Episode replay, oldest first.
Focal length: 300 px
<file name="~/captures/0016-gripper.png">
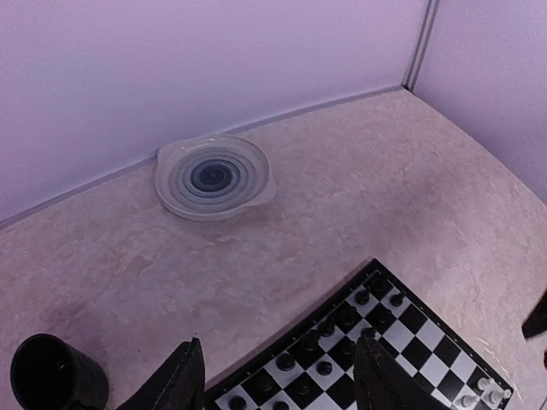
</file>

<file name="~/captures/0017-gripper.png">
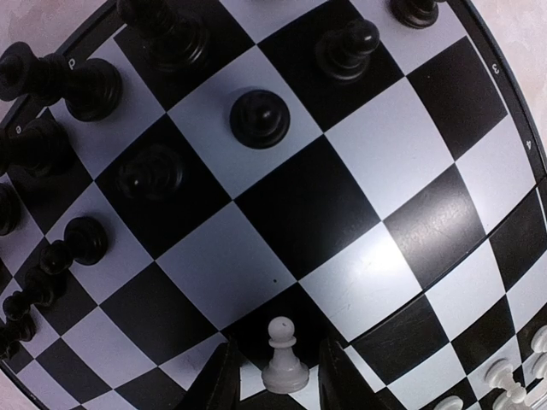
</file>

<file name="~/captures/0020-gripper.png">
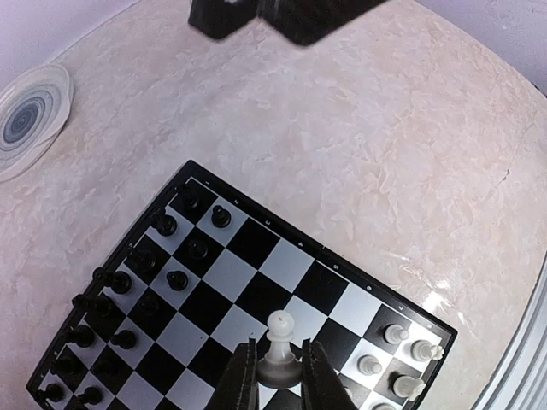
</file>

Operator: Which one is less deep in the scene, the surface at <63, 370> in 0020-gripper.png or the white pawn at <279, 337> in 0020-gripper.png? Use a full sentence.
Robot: Depth-wise, of the surface at <63, 370> in 0020-gripper.png and the white pawn at <279, 337> in 0020-gripper.png, the nearer is the white pawn at <279, 337> in 0020-gripper.png.
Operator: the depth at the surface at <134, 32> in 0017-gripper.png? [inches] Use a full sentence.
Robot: The surface at <134, 32> in 0017-gripper.png lies at roughly 2.9 inches from the camera.
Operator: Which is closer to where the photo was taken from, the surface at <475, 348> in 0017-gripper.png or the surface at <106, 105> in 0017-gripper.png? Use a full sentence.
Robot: Between the surface at <475, 348> in 0017-gripper.png and the surface at <106, 105> in 0017-gripper.png, the one more in the foreground is the surface at <106, 105> in 0017-gripper.png.
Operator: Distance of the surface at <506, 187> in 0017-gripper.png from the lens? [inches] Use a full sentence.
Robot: The distance from the camera to the surface at <506, 187> in 0017-gripper.png comes out to 3.4 inches.
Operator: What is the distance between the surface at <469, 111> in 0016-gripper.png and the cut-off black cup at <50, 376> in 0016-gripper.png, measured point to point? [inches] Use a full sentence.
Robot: The distance of the surface at <469, 111> in 0016-gripper.png from the cut-off black cup at <50, 376> in 0016-gripper.png is about 40.0 inches.
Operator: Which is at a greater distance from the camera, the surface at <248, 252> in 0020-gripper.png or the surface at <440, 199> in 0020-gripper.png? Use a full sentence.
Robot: Out of the surface at <248, 252> in 0020-gripper.png and the surface at <440, 199> in 0020-gripper.png, the one further from the camera is the surface at <440, 199> in 0020-gripper.png.
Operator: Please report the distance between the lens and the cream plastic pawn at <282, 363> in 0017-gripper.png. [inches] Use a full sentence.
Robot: The camera is separated from the cream plastic pawn at <282, 363> in 0017-gripper.png by 3.4 inches.
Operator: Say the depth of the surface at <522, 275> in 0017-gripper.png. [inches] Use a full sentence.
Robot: Looking through the camera, the surface at <522, 275> in 0017-gripper.png is about 3.8 inches away.
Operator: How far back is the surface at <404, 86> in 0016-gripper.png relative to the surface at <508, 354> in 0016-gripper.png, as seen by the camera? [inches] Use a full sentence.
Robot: Behind the surface at <508, 354> in 0016-gripper.png, at a greater camera distance, sits the surface at <404, 86> in 0016-gripper.png, by 20.6 inches.
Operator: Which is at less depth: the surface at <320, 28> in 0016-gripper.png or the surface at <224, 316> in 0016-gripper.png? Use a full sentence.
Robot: Of the surface at <320, 28> in 0016-gripper.png and the surface at <224, 316> in 0016-gripper.png, the shallower in depth is the surface at <224, 316> in 0016-gripper.png.
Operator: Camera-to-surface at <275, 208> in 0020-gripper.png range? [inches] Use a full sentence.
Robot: The surface at <275, 208> in 0020-gripper.png has a depth from the camera of 10.5 inches.
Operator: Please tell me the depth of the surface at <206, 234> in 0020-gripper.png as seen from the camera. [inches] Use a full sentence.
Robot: The distance from the camera to the surface at <206, 234> in 0020-gripper.png is 9.4 inches.
